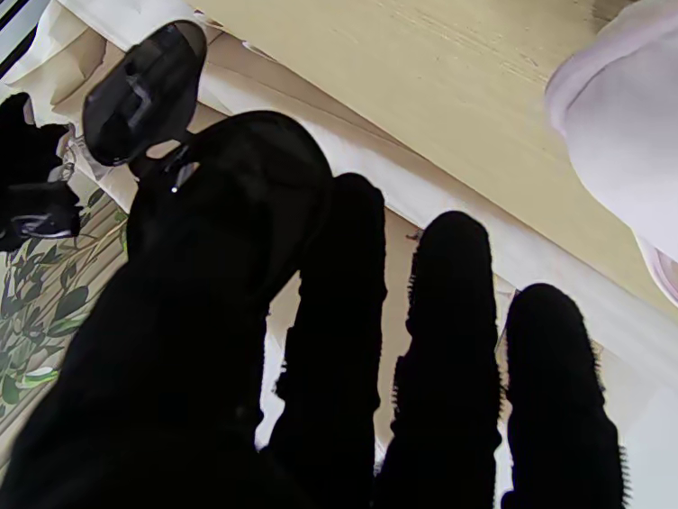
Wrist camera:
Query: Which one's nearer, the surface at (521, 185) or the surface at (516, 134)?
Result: surface at (516, 134)
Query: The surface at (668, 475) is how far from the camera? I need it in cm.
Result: 43.1
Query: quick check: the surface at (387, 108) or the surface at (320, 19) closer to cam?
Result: surface at (320, 19)
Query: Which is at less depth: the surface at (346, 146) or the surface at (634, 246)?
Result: surface at (634, 246)
